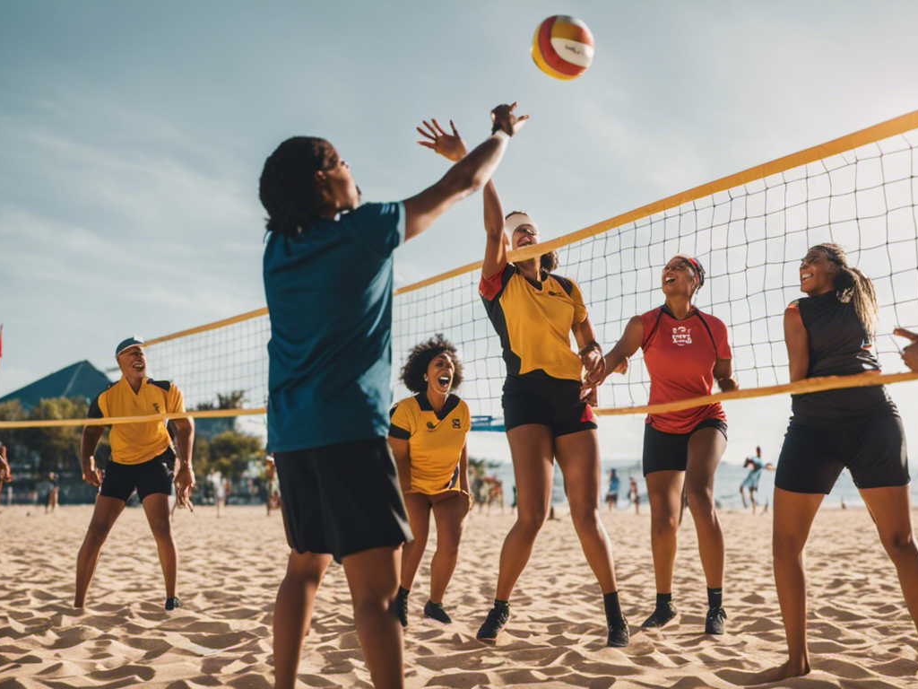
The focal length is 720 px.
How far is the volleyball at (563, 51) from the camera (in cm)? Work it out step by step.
Endpoints: (563, 15), (563, 80)
Real span ≈ 27.9 cm
Apparent span = 80 - 15 = 65 px
Distance from the camera = focal length · real span / apparent span = 720 · 27.9 / 65 = 309.0 cm
